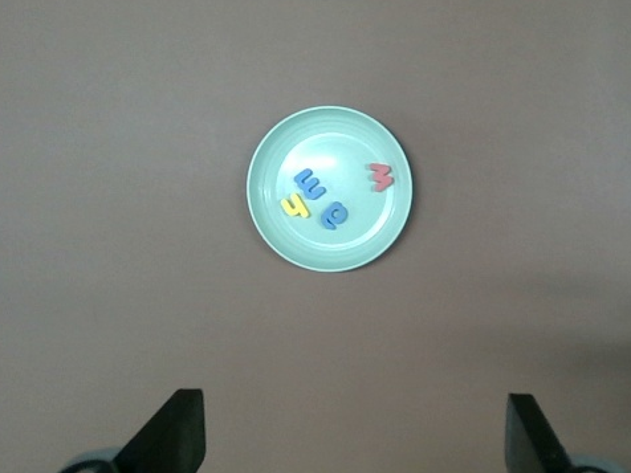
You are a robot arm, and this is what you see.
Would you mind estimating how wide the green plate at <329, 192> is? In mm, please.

199

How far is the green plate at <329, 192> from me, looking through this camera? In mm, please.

635

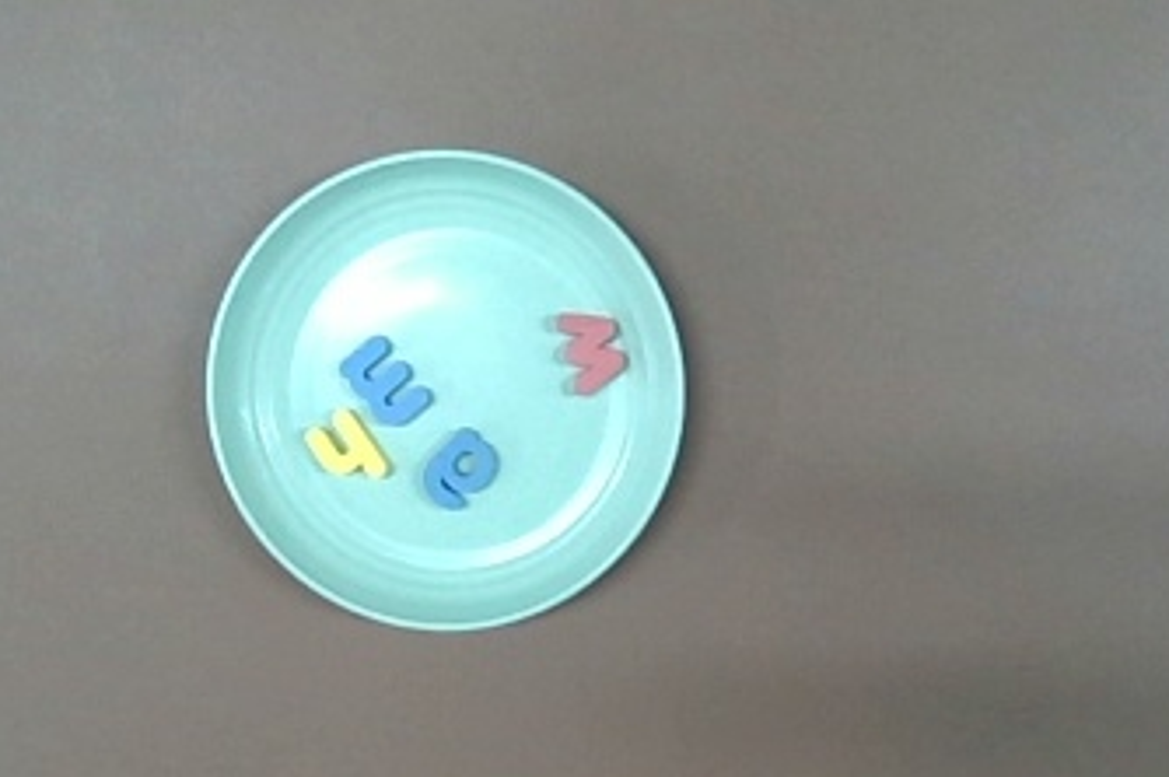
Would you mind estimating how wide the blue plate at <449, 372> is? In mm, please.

199

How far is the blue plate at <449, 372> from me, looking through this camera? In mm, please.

580

